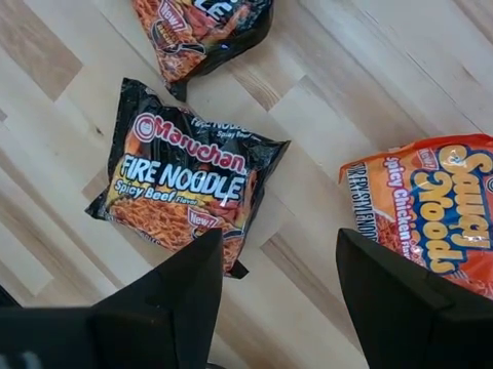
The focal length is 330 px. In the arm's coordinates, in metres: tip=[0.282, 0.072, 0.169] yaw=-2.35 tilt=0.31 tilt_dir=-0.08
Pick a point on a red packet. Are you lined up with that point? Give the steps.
Red packet: pixel (457, 226)
Going straight down, the gripper lands at: (305, 184)
Offset right in the picture: about 0.103 m
Offset up in the picture: about -0.020 m
Picture right, in the arm's axes = (cos(yaw), sin(yaw)) = (cos(-2.35), sin(-2.35)) = (-0.703, -0.711)
Picture up, in the arm's axes = (-sin(yaw), cos(yaw)) = (0.711, -0.703)
Move = offset right * picture right + offset up * picture up = 0.103 * (-0.703, -0.711) + (-0.020) * (0.711, -0.703) = (-0.087, -0.059) m
Goal = tip + move = (0.282, 0.072) + (-0.087, -0.059) = (0.195, 0.013) m
Length of the move = sqrt((-0.087)^2 + (-0.059)^2) = 0.105 m
Lined up (within 0.02 m)? 0.105 >= 0.02, so no
